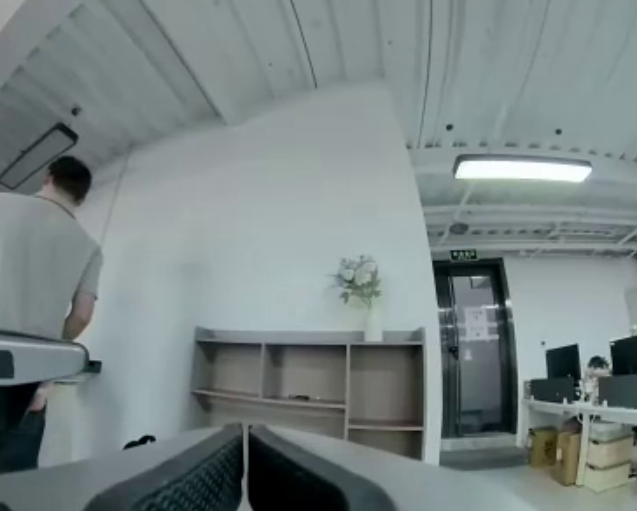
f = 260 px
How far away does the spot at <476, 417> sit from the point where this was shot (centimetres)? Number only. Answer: 304.3
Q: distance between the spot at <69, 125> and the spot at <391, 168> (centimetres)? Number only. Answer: 251.8
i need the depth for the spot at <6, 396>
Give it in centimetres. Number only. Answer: 8.3
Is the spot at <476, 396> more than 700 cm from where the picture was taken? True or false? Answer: false
